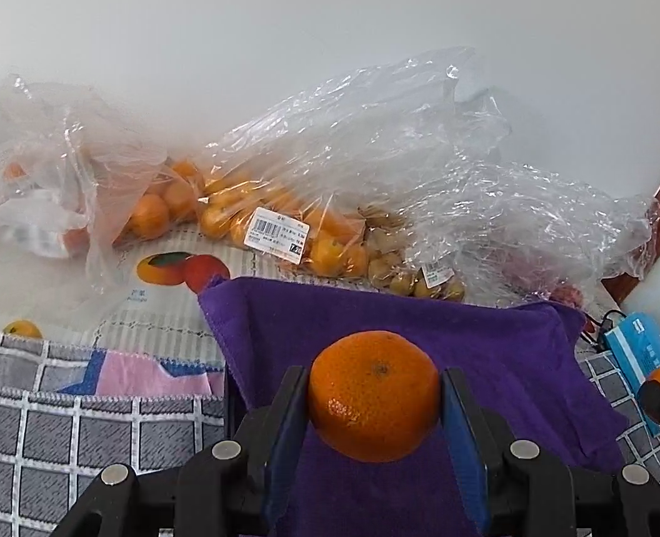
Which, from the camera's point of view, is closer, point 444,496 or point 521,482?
point 521,482

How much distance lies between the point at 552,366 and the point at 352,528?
26.2 centimetres

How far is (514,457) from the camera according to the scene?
6.8 cm

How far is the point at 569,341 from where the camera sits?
338 mm

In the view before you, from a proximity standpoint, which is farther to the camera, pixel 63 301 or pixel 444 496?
pixel 63 301

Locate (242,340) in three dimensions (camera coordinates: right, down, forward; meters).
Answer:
(-0.056, 0.046, 0.239)

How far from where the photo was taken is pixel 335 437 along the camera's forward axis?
0.331 ft

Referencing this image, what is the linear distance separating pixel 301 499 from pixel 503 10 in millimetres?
467

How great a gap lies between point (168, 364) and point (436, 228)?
10.19 inches

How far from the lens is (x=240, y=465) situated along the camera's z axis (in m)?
0.073

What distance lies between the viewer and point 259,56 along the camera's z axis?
1.073ft

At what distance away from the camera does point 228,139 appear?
340mm

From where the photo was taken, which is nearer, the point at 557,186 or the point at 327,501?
the point at 327,501

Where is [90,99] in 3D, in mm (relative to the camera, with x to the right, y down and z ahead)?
(-172, -118, 214)

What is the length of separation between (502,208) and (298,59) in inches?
9.59

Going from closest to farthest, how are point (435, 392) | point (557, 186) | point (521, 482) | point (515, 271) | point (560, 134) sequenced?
point (521, 482) → point (435, 392) → point (557, 186) → point (515, 271) → point (560, 134)

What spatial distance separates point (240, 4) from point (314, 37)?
79mm

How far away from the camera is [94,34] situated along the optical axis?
10.84 inches

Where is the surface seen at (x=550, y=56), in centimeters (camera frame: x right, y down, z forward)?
(24.6, -25.0, 34.2)

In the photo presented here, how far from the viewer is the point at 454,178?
35.5 cm

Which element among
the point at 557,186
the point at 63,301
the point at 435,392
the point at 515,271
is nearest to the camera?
the point at 435,392

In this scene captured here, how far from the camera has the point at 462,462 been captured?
3.14 inches

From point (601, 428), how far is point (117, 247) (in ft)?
1.525
